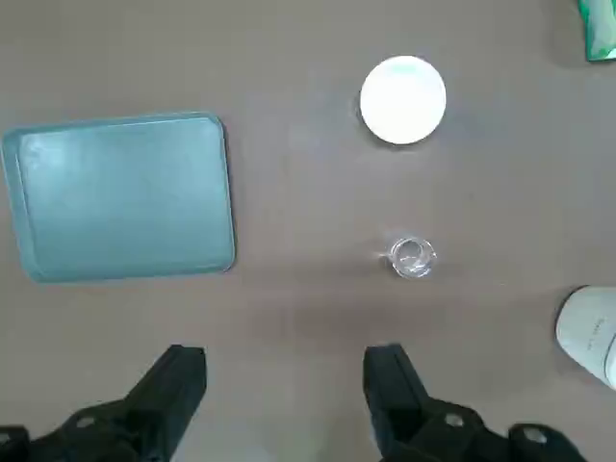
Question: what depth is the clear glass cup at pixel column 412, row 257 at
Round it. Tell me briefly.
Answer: 0.59 m, roughly.

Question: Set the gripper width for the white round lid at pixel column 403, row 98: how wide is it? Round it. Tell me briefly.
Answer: Something like 0.12 m.

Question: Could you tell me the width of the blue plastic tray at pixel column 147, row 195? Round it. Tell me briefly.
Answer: I'd put it at 0.25 m.

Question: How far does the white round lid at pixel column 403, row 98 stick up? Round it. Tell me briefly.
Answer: I'd say 0.04 m.

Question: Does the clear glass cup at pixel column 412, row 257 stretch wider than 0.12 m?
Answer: nope

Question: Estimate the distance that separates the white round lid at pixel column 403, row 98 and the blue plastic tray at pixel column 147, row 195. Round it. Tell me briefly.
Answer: Looks like 0.42 m.

